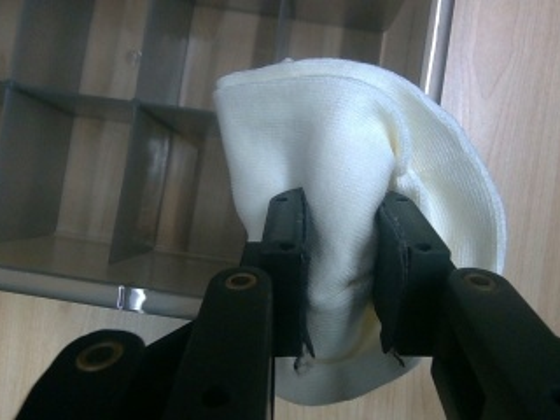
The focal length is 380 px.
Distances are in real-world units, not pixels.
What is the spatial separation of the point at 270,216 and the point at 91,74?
0.193 metres

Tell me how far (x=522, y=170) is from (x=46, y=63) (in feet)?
0.883

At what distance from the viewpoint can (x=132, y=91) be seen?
0.229 metres

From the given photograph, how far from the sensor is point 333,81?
0.309ft

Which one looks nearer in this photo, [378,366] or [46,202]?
[378,366]

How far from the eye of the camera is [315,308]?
97 millimetres

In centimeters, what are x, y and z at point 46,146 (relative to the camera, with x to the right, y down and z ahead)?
(-12.5, -3.4, 21.1)

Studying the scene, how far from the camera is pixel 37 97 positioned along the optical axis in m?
0.192

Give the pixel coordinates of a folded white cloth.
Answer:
(352,165)

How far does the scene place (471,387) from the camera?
2.40 inches

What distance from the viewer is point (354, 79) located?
0.093m

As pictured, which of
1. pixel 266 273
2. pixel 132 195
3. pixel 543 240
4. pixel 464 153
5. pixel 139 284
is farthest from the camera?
pixel 543 240

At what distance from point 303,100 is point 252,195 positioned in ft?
0.107

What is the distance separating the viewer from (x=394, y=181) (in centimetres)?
10.5

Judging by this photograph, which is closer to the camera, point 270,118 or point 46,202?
point 270,118

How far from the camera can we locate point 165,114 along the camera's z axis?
0.620 ft

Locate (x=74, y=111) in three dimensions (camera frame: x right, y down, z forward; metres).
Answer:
(-0.112, -0.054, 0.214)

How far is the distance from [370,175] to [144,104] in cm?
12.5
